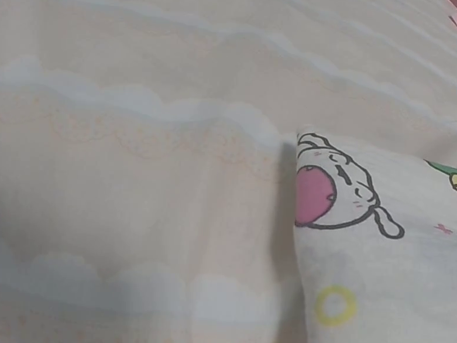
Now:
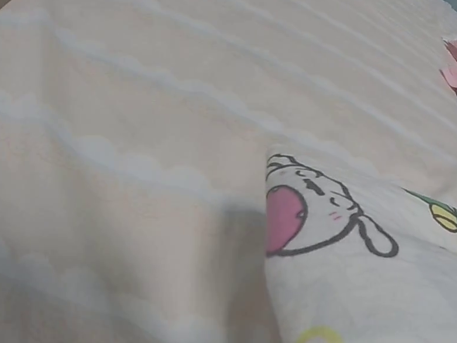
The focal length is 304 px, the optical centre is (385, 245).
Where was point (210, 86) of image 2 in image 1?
[250, 29]
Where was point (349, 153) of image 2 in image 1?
[406, 94]
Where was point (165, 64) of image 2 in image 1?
[192, 8]
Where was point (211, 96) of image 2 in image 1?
[255, 38]
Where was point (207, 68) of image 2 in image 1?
[240, 11]
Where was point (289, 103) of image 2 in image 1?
[336, 45]
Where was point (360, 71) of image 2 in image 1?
[387, 16]
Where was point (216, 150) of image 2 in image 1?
[278, 93]
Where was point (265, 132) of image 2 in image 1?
[323, 74]
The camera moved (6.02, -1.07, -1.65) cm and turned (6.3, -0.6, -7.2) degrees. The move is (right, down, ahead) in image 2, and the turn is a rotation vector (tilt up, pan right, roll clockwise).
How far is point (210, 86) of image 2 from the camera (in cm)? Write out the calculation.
Same point in image 1: (250, 29)
Lens distortion: too large to triangulate
Estimated depth ≈ 18.3 cm
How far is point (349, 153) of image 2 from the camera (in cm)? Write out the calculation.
Same point in image 1: (406, 94)
Lens distortion: too large to triangulate
Estimated depth ≈ 24.2 cm
